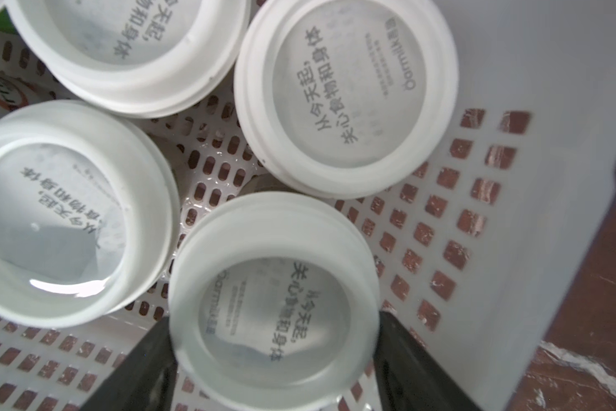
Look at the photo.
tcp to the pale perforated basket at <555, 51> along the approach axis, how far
About 21 millimetres, forward only.

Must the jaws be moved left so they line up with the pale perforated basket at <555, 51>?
no

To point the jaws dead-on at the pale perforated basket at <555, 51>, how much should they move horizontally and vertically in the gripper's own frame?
It's 76 millimetres right and 80 millimetres up.

